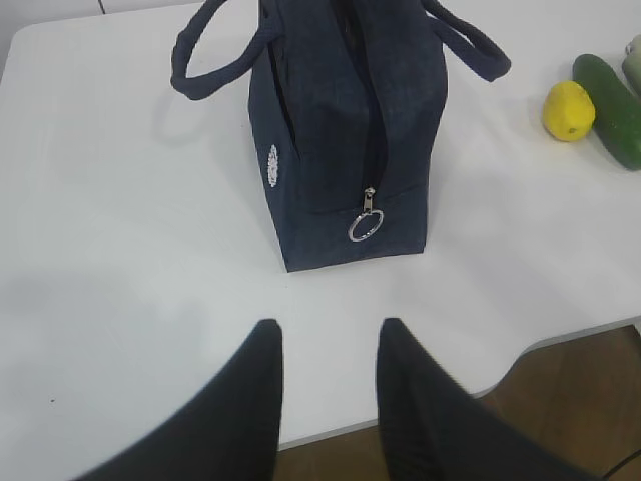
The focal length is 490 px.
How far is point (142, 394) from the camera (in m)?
0.361
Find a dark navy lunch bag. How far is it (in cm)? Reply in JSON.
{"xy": [346, 131], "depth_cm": 30.5}
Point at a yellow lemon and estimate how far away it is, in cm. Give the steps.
Location: (568, 109)
Edges: (568, 80), (568, 141)
Apparent size = 141 - 80 = 61 px
True size ~ 6.1 cm
Depth = focal length * true size / apparent size = 490 * 6.1 / 61 = 49.0 cm
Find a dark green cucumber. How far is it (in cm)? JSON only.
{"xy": [611, 95], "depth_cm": 48.7}
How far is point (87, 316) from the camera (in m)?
0.396
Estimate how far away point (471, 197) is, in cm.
46.4
